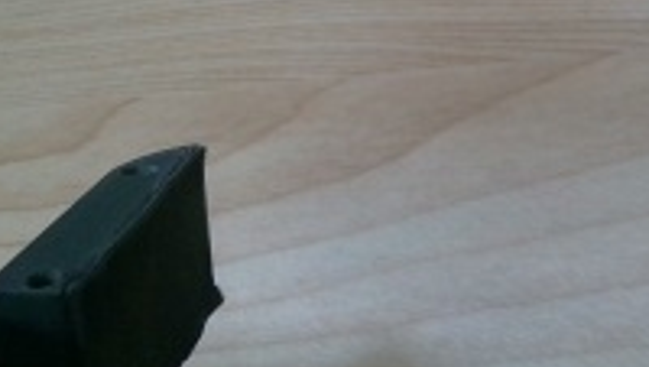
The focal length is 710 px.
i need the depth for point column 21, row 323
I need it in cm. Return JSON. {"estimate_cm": 6.8}
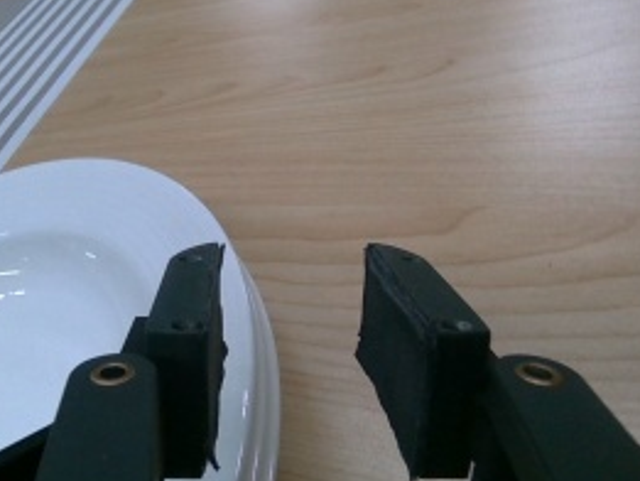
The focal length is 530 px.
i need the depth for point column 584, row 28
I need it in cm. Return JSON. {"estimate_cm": 26.1}
